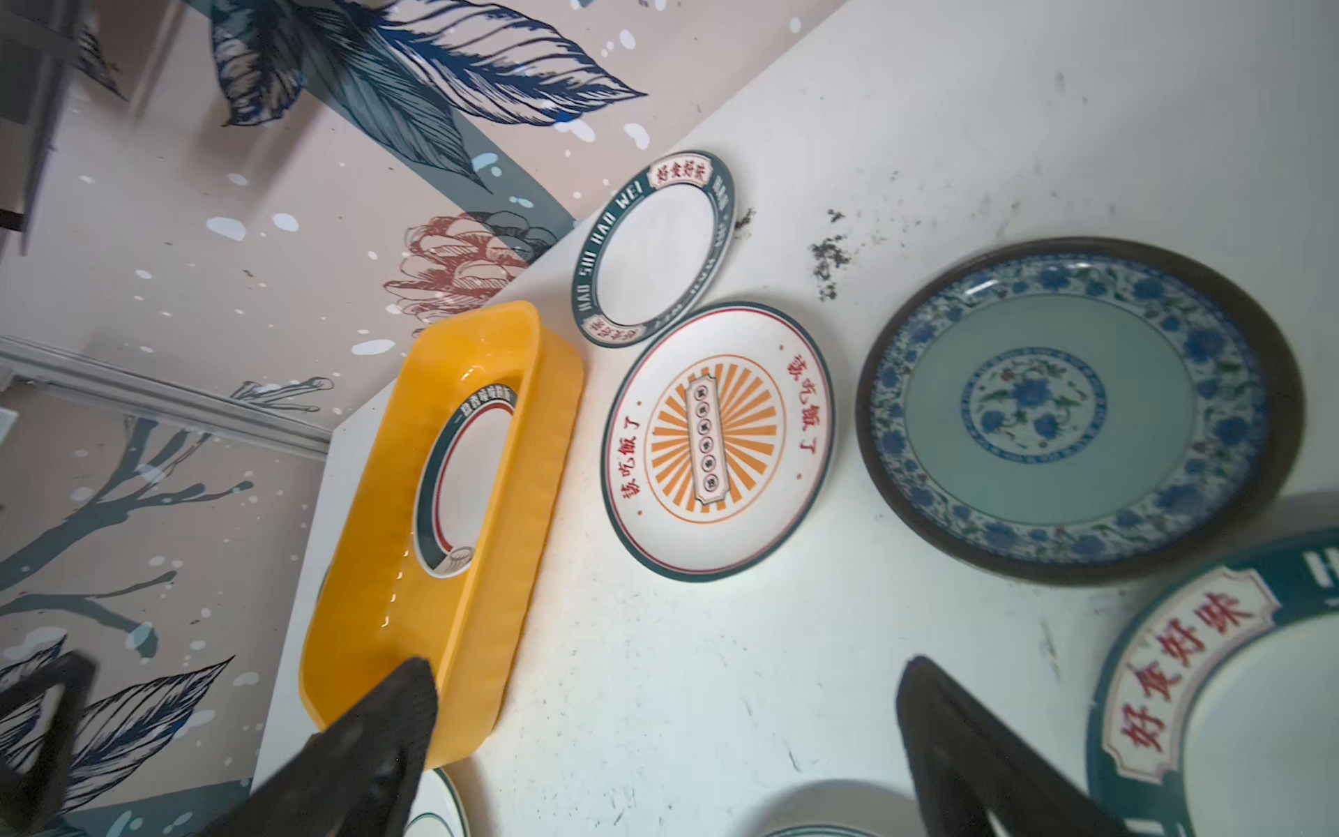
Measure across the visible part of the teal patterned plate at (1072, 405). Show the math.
Real span ≈ 14.5 cm
Edge pixels: (1079, 238), (1079, 582)
Apparent span = 582 - 238 = 344 px
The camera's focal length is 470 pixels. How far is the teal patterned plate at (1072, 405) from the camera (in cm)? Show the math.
Depth = focal length · real span / apparent span = 470 · 14.5 / 344 = 19.8 cm
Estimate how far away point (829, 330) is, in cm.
30.1
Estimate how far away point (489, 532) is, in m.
0.33
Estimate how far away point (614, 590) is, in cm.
33.8
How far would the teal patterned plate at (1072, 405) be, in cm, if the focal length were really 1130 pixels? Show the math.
Depth = focal length · real span / apparent span = 1130 · 14.5 / 344 = 47.6 cm
